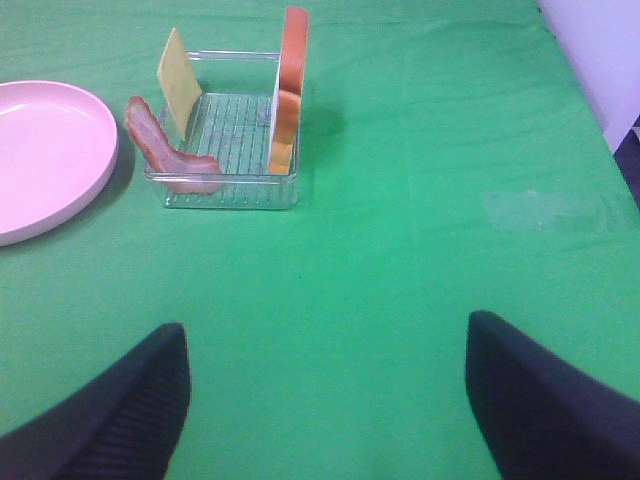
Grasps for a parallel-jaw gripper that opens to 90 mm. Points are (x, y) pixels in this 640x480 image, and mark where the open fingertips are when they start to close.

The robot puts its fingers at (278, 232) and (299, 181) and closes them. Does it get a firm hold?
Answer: No

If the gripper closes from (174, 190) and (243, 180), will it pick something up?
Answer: No

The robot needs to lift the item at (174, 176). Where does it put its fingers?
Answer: [[207, 208], [229, 165]]

